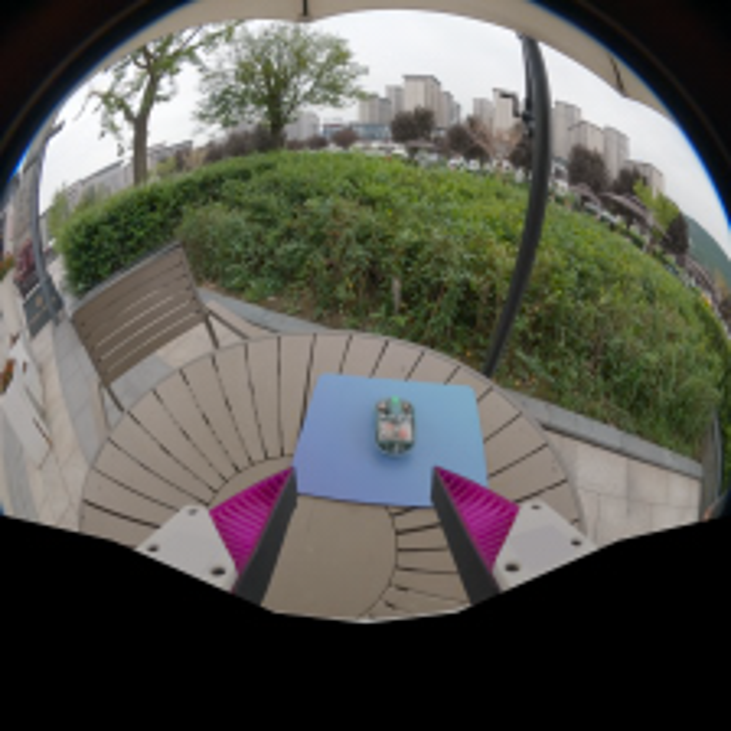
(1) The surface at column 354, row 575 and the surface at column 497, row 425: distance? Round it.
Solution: 1 foot
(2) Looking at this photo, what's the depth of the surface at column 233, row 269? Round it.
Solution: 7 feet
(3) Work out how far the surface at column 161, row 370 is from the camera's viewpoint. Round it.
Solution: 5 feet
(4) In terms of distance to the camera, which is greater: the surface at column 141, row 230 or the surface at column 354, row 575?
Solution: the surface at column 141, row 230
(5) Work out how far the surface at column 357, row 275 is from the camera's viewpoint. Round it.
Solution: 6 feet
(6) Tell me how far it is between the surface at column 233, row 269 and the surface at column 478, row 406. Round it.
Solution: 7 feet
